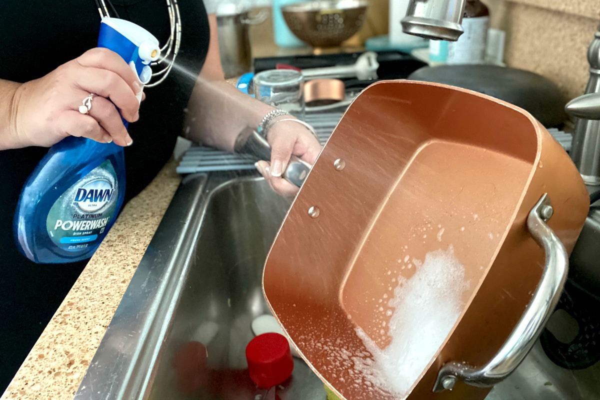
Operator: I want to know how far the red plastic bottle cap @ (269,360) is from the camera. Reply in plain English.
Robot: The camera is separated from the red plastic bottle cap @ (269,360) by 26in.
Operator: open gripper how much for the red plastic bottle cap @ (269,360)? Reply in plain English.
Robot: Edge to edge, the red plastic bottle cap @ (269,360) spans 2in.
